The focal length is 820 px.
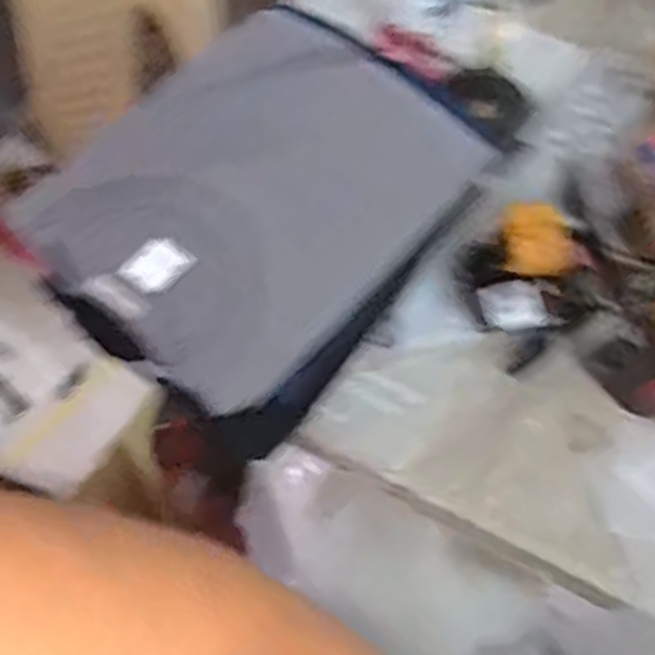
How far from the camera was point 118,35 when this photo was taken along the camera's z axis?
3.432 feet

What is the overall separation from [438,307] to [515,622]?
41.2 cm

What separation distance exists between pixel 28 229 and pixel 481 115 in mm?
428

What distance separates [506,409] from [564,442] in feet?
0.167

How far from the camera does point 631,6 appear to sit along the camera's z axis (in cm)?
86.3

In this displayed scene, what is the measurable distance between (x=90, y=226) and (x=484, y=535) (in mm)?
381

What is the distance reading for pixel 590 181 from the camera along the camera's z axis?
0.754 metres

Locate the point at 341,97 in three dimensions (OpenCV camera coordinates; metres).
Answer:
(0.009, -0.170, 0.629)

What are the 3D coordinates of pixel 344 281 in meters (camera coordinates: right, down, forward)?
(0.011, -0.031, 0.576)

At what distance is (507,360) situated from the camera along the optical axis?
27.30 inches

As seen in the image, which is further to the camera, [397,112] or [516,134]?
[516,134]

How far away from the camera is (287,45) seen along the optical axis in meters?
0.630

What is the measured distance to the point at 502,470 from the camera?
65.0 cm

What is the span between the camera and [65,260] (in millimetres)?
580

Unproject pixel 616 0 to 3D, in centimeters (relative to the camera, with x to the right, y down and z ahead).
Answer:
(28.5, -32.2, 86.2)

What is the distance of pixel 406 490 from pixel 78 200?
33.4 centimetres

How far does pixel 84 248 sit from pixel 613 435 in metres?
0.427

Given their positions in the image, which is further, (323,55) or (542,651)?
(542,651)

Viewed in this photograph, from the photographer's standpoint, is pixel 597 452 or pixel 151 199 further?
pixel 597 452

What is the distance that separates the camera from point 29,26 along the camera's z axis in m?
1.061

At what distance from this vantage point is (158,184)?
1.895ft

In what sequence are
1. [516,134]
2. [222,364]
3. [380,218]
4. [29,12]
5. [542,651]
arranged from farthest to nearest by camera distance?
[29,12] → [542,651] → [516,134] → [380,218] → [222,364]

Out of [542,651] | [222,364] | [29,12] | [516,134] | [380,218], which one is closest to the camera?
[222,364]
